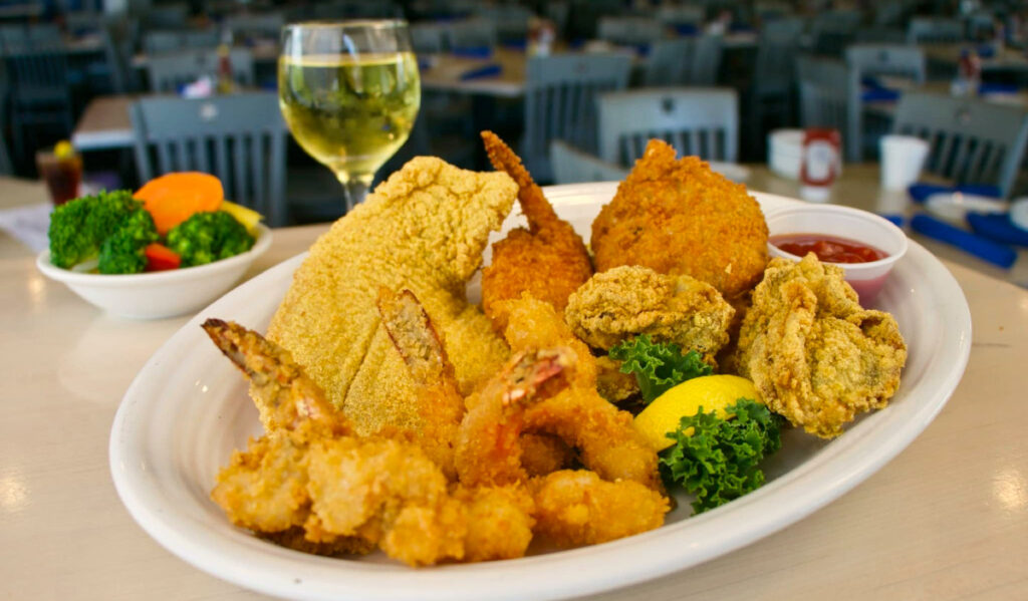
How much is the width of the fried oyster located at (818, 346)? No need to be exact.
6 cm
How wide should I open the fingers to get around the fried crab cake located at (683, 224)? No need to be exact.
7 cm
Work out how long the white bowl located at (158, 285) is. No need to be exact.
11 cm
